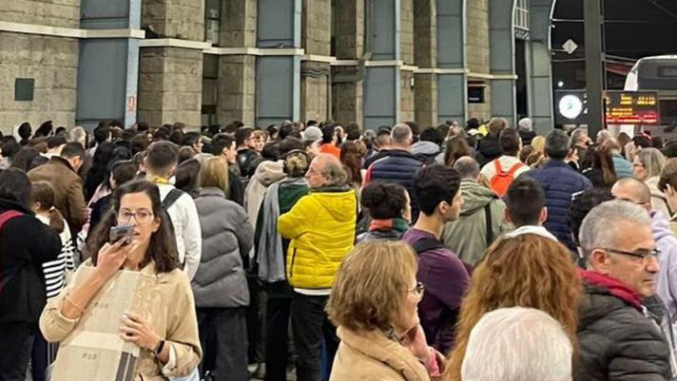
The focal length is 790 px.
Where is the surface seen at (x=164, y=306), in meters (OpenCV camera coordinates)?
(-0.68, 0.46, 3.14)

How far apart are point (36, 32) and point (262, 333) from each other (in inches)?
337

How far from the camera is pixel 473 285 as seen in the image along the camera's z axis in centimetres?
238

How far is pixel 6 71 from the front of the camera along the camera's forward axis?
42.9ft

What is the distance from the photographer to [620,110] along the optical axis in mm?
14296

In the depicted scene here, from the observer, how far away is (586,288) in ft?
8.07

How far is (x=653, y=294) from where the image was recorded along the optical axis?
2816mm

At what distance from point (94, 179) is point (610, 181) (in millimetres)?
4667

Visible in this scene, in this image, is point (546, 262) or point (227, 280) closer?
point (546, 262)

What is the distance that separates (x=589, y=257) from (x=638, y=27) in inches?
1498

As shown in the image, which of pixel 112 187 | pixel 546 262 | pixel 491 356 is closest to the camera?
pixel 491 356

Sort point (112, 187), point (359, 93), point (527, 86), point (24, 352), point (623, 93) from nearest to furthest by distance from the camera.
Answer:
point (24, 352), point (112, 187), point (623, 93), point (359, 93), point (527, 86)

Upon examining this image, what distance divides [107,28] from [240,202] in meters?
8.10

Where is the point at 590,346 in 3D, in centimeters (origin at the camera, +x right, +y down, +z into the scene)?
(75, 46, 234)

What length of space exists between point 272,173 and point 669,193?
3.09m

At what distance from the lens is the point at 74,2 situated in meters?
13.9

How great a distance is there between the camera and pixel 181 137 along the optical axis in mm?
8780

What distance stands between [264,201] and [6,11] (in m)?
8.97

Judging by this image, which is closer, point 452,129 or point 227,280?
point 227,280

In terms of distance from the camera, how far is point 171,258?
3.33 metres

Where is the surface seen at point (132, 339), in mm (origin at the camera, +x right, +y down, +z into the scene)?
(-721, 523, 2807)

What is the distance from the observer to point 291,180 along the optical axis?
6022 mm
